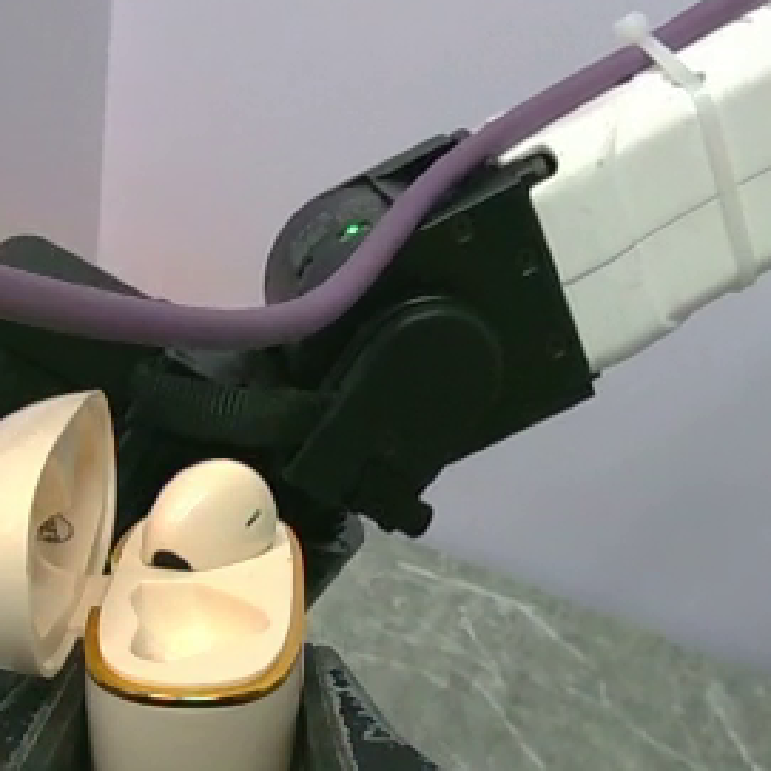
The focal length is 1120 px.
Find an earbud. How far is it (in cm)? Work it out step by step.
Pixel: (214, 510)
Endpoints: (153, 509), (275, 521)
Apparent size = √((275 - 153)² + (521 - 509)²) = 123 px
Real size ≈ 1.5 cm
Depth = focal length · real size / apparent size = 1120 · 1.5 / 123 = 13.7 cm
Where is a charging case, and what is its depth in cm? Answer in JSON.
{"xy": [189, 652], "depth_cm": 11.7}
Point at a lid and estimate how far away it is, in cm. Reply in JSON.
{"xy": [24, 510], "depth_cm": 11.0}
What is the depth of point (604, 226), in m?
0.249
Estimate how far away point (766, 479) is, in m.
0.720
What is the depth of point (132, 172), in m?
0.929
